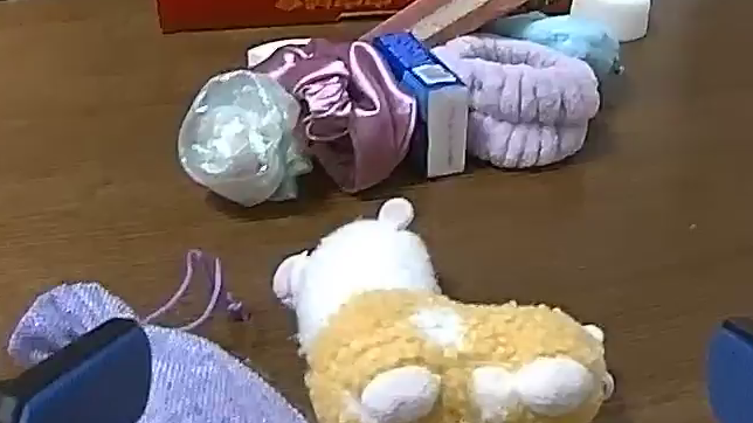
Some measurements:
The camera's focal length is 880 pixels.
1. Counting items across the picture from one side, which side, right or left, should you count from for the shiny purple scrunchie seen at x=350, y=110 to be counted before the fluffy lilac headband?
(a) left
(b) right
(a) left
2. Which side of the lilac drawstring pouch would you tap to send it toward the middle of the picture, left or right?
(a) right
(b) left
(b) left
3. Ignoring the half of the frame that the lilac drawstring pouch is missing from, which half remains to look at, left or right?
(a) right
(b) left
(b) left
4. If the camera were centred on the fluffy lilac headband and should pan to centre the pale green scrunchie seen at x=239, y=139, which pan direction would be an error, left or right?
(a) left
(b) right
(b) right
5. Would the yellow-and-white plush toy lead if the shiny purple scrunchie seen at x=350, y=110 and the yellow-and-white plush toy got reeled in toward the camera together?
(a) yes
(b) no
(a) yes
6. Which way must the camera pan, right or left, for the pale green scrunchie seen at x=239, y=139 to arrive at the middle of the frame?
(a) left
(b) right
(a) left
